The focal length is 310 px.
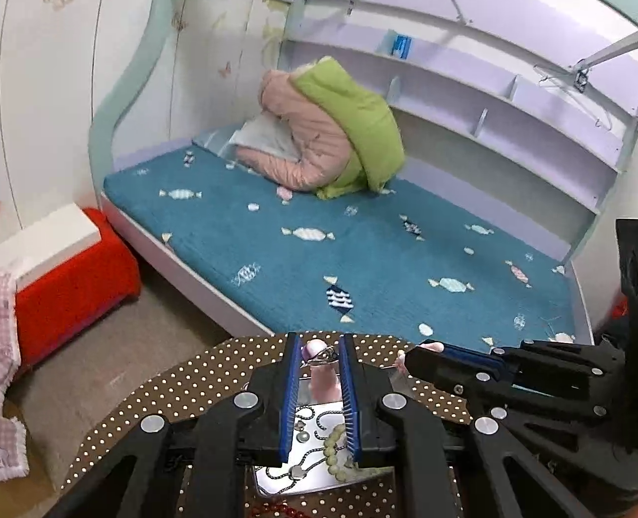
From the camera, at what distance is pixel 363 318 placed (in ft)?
2.500

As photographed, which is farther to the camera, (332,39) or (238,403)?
(332,39)

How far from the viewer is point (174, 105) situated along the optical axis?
3.833 ft

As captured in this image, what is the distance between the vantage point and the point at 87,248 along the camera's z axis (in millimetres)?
830

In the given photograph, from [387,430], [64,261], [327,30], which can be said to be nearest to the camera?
[387,430]

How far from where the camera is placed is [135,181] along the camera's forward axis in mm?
1041

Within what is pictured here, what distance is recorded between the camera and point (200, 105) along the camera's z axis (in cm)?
129.4

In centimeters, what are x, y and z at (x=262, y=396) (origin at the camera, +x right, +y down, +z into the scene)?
(-1.6, 4.0, 8.0)

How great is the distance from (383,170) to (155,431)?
128.1 centimetres

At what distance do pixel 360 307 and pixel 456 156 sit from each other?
1.037 m

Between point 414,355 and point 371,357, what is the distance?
19.3 cm

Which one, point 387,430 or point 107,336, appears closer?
point 387,430

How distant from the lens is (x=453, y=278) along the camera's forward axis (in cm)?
97.2

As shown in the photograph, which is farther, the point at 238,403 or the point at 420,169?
the point at 420,169

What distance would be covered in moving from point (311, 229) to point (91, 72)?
106.6cm

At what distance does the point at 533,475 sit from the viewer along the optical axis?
4.3 cm

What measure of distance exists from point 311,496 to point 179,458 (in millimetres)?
215

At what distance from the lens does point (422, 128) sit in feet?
4.552

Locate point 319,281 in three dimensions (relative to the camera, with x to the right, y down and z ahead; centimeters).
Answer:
(0.0, 6.1, 84.0)

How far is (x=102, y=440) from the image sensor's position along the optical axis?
0.626 ft

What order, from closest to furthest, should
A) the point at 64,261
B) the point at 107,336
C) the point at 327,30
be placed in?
1. the point at 64,261
2. the point at 107,336
3. the point at 327,30

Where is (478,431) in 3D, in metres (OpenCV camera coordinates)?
(0.042, 0.045, 0.062)

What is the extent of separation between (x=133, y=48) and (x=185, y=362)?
1244 millimetres
